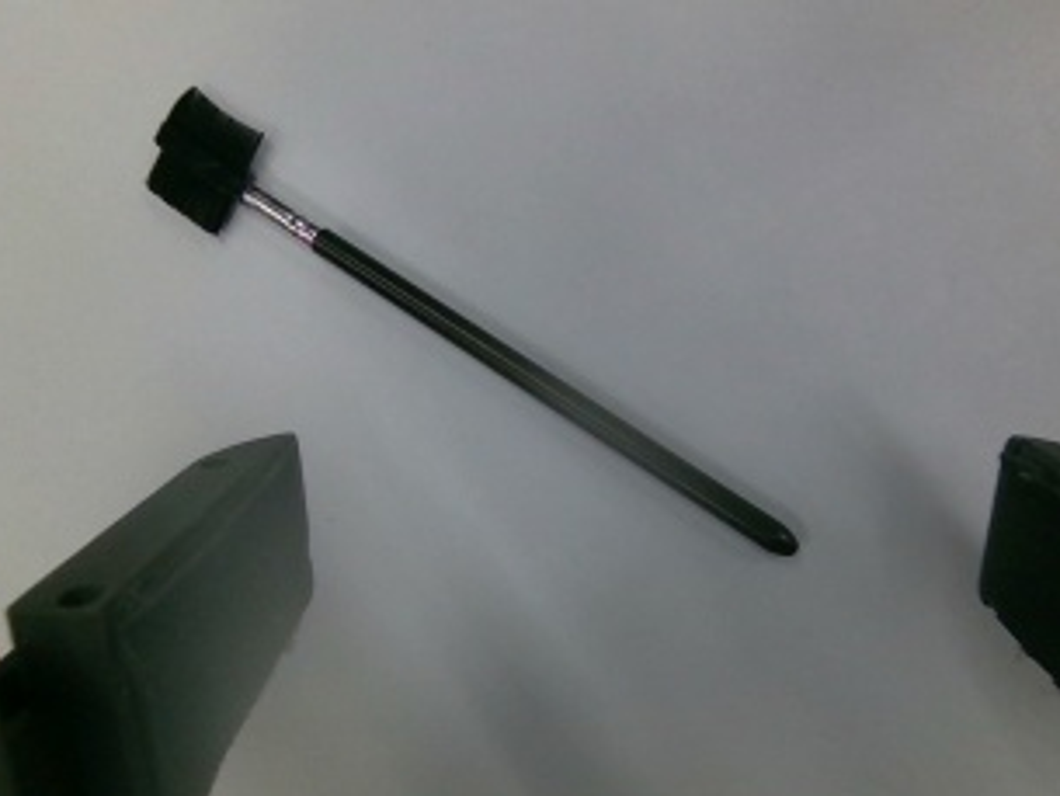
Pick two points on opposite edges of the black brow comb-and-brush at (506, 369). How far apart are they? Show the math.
Physical size: about 15.9 cm
Edge pixels: (161, 132), (771, 552)
Apparent size = sqrt((771 - 161)^2 + (552 - 132)^2) = 741 px
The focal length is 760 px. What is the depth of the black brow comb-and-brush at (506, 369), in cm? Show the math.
Depth = focal length * physical size / apparent size = 760 * 15.9 / 741 = 16.3 cm
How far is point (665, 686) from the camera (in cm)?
15.0
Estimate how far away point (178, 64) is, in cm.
17.1
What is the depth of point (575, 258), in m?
0.150
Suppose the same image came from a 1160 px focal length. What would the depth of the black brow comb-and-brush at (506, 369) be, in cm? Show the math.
Depth = focal length * physical size / apparent size = 1160 * 15.9 / 741 = 24.9 cm
